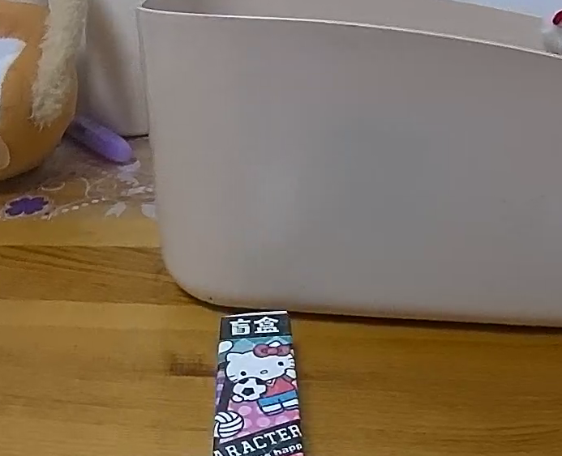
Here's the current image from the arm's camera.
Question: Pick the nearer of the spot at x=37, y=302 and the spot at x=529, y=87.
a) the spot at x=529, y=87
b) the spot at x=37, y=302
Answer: a)

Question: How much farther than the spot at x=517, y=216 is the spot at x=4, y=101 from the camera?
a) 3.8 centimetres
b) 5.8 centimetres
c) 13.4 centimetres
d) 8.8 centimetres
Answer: d)

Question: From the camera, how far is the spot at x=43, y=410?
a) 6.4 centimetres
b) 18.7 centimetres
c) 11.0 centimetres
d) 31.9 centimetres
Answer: b)

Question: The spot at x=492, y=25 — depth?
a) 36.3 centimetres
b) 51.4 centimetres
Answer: a)

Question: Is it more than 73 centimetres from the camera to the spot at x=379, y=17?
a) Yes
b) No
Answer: b)

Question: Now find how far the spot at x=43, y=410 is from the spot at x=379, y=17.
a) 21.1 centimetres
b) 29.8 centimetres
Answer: b)

